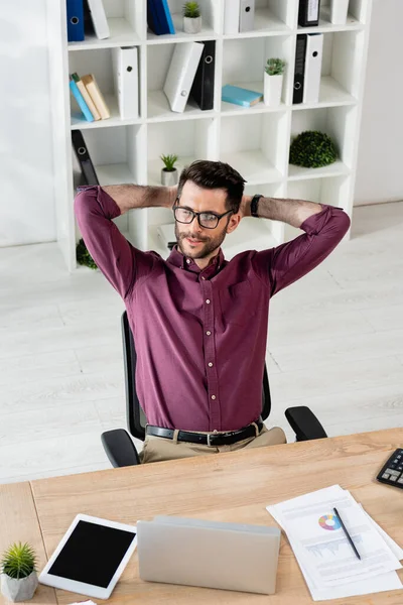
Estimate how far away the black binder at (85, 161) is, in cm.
454.5
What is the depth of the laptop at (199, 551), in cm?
192.6
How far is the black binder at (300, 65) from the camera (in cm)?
462.5
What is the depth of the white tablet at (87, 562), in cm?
203.1
